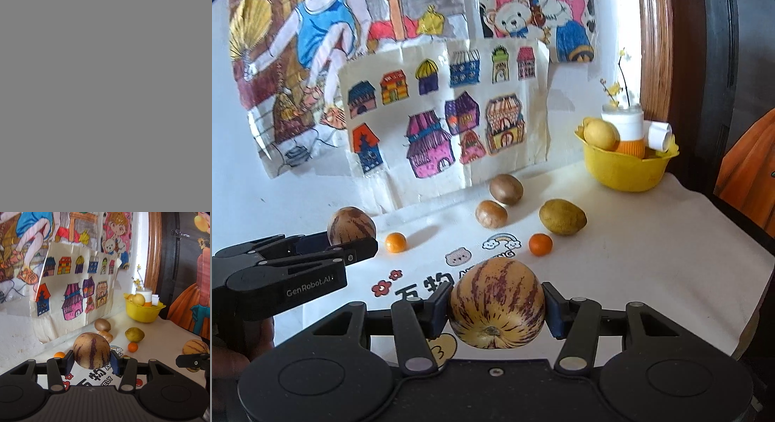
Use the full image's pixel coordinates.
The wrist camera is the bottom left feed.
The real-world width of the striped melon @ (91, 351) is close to 4.4 centimeters.
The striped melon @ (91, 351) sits 13.0 centimeters from the camera.
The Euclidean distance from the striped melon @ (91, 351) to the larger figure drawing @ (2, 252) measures 24.9 centimeters.
